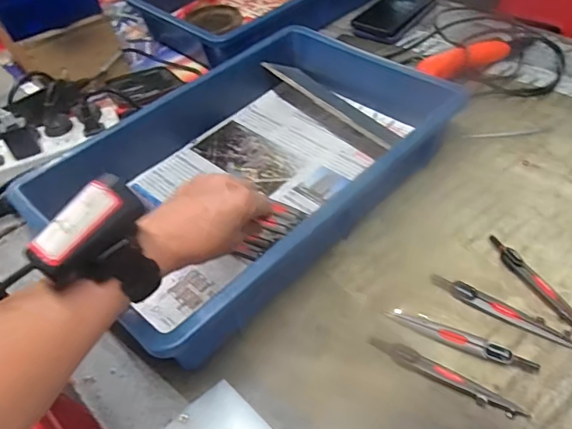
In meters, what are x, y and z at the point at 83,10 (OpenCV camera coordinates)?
(-0.299, -0.303, 0.716)

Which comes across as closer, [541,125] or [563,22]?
[541,125]

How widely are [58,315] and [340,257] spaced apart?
26.8cm

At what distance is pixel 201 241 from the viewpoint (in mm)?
359

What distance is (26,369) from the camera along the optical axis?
27.1 cm

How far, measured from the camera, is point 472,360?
1.268ft

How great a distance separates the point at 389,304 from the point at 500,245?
0.135m

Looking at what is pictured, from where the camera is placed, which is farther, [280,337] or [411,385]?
[280,337]

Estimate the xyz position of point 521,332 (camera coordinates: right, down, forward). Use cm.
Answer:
(20.7, 10.3, 40.3)

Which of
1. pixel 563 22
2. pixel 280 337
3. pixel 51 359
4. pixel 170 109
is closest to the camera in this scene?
pixel 51 359

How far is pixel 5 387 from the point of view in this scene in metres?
0.261

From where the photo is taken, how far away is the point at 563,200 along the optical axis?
0.502 metres

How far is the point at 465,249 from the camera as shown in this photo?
1.544ft

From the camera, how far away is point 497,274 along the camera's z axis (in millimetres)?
449

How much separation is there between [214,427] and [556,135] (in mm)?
517

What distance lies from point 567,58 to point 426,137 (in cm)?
34.8

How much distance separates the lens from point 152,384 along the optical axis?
41.0 centimetres

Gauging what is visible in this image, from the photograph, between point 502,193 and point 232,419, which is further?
point 502,193

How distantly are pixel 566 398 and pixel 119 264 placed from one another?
352mm

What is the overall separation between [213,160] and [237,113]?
0.099 m

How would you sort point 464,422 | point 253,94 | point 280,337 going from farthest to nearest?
point 253,94
point 280,337
point 464,422

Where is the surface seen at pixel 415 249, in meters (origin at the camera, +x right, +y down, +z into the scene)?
(0.132, 0.036, 0.473)

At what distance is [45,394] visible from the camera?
0.283 metres
